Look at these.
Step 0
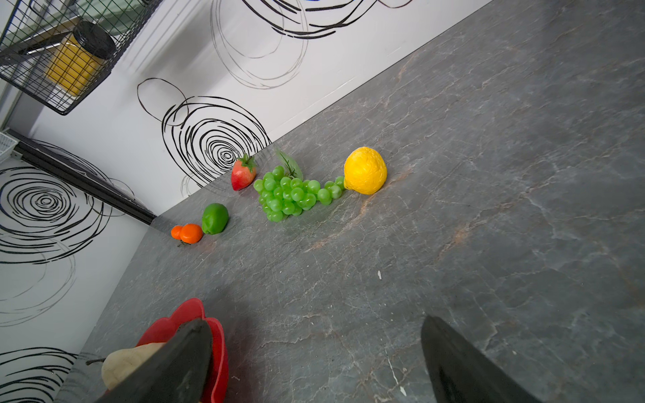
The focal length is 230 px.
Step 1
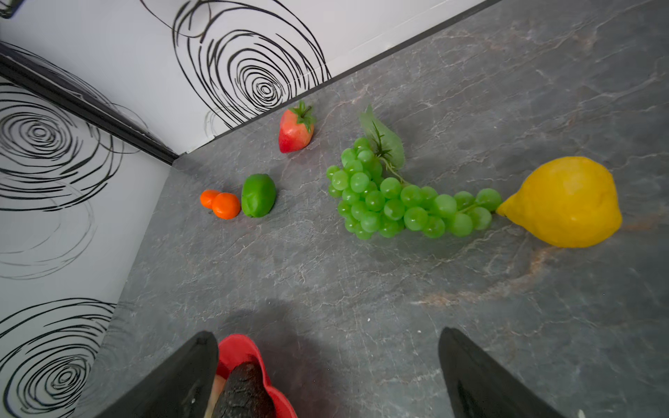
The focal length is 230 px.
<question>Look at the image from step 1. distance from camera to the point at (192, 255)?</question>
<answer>About 0.444 m from the camera.</answer>
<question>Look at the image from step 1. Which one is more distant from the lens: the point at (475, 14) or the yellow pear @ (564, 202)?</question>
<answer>The point at (475, 14) lies farther out.</answer>
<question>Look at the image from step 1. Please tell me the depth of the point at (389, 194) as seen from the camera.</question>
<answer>It's roughly 0.207 m from the lens.</answer>
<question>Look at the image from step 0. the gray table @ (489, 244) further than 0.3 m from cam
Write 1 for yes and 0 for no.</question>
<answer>0</answer>
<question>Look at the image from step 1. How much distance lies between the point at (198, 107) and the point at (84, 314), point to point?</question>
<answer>Close to 0.530 m.</answer>
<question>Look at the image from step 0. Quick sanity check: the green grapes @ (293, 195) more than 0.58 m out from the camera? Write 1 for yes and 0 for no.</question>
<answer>0</answer>
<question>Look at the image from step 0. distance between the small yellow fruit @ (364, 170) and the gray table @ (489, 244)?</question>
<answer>I get 0.138 m.</answer>
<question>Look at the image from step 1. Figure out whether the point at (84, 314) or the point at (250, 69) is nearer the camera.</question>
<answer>The point at (250, 69), I think.</answer>
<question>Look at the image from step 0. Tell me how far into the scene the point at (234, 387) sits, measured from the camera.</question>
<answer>Close to 0.261 m.</answer>
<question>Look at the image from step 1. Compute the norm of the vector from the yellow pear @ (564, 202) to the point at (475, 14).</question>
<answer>They're about 0.273 m apart.</answer>
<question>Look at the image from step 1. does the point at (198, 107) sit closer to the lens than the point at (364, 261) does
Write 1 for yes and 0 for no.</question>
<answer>0</answer>
